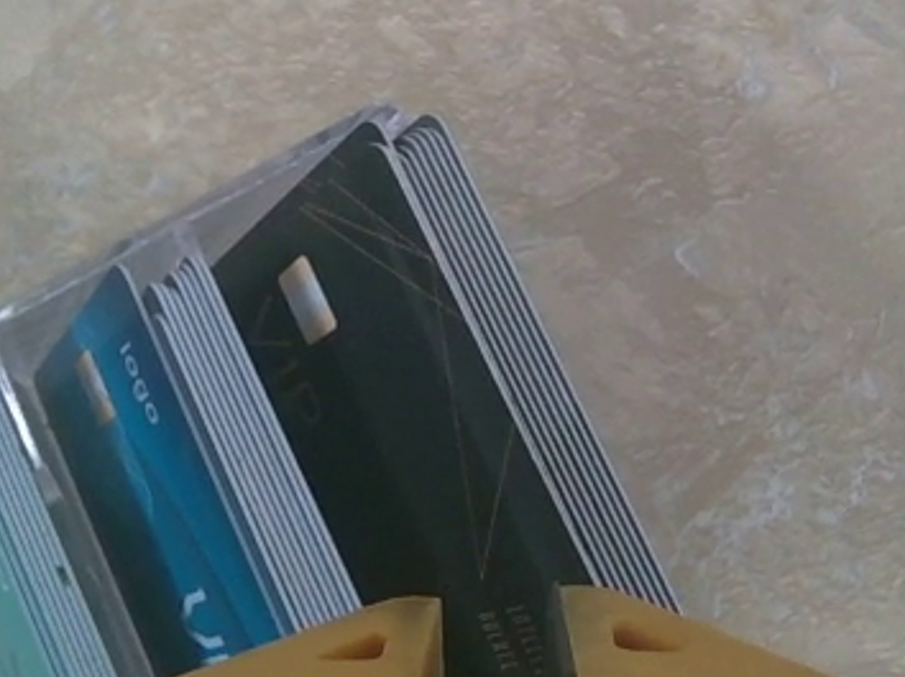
Q: If the blue card near [180, 563] were pushed sideways until it fit snugly against the black card near [417, 466], which way would it travel in the photo, right or left?
A: Right.
Q: If a tool sweeps the blue card near [180, 563] leftward in the camera image, does the blue card near [180, 563] get closer to the black card near [417, 466]?
A: No.
